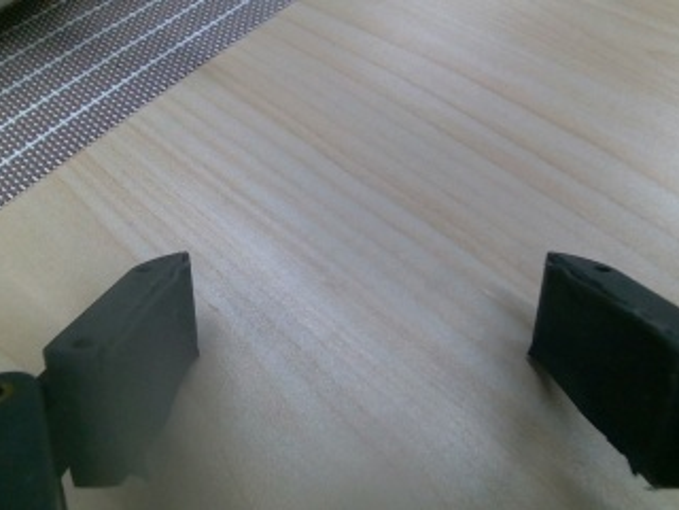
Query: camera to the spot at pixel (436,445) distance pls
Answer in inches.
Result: 4 inches.
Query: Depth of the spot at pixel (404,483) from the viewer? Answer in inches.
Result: 4 inches.
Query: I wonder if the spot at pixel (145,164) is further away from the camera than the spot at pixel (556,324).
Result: Yes.
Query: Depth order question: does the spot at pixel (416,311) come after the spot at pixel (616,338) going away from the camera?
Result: Yes.
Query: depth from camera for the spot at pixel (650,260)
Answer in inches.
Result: 5 inches.
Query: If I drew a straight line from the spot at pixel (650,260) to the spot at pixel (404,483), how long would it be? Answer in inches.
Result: 3 inches.
